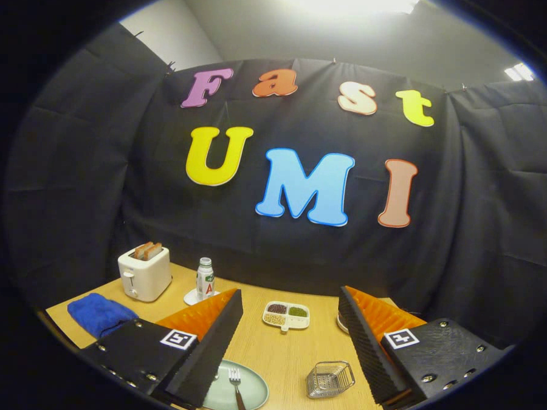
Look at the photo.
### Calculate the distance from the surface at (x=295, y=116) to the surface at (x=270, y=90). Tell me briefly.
Straight line: 7.6 inches.

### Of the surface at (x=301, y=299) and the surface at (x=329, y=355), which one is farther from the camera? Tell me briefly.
The more distant is the surface at (x=301, y=299).

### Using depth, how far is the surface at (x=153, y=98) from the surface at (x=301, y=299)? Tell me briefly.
That's roughly 55.6 inches.

